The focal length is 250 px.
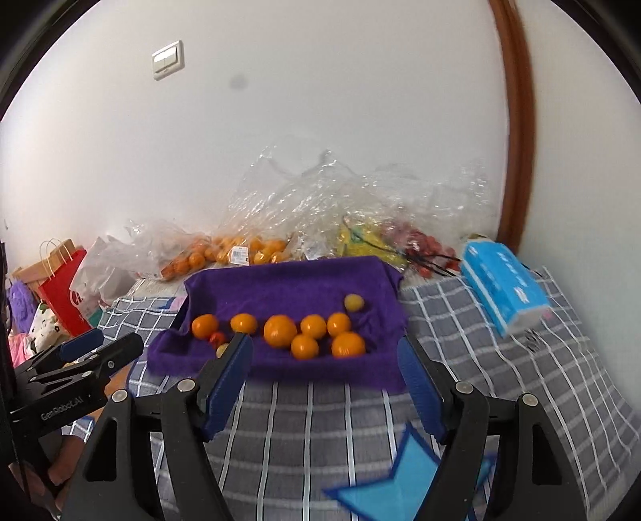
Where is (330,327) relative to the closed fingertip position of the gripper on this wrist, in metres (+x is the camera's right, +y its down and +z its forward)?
(0.005, 0.033, 0.183)

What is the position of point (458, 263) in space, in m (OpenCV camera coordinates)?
(0.250, -0.018, 0.417)

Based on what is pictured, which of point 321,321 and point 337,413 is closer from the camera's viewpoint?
point 337,413

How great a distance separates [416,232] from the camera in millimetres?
423

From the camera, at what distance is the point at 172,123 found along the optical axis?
1.349 ft

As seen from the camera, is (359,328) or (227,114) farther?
(227,114)

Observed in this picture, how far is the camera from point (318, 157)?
0.474 meters

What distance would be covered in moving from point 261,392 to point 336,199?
0.345m

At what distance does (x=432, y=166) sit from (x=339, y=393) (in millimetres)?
483

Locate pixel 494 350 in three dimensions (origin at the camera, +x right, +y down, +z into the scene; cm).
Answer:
(22.4, 10.2, 26.0)

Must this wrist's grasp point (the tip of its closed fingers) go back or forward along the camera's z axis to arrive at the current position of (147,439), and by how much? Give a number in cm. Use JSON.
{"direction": "back", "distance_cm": 7.3}

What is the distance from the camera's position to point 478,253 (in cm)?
33.3

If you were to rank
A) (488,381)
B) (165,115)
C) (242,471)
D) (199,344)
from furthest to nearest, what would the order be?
(165,115)
(199,344)
(488,381)
(242,471)

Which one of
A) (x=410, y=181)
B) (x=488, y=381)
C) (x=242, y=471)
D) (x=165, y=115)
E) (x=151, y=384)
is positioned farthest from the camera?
(x=165, y=115)

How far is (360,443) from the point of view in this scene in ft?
0.662

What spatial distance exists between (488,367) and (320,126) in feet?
1.650

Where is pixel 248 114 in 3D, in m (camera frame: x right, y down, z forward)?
(-0.159, -0.329, 0.418)

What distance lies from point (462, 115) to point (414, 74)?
138 millimetres

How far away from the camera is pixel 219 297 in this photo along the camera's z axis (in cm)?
41.1

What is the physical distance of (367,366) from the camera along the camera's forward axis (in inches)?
9.99

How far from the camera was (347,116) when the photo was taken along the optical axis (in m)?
0.424

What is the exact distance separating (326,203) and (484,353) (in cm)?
36.7

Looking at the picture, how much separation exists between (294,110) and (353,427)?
0.532 metres

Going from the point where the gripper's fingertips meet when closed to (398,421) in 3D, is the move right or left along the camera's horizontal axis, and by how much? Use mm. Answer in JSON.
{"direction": "right", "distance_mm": 74}

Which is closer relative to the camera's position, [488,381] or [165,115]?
[488,381]

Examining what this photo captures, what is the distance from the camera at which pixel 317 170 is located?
47.4 cm

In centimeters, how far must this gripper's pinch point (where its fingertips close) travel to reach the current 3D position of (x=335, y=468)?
16.0
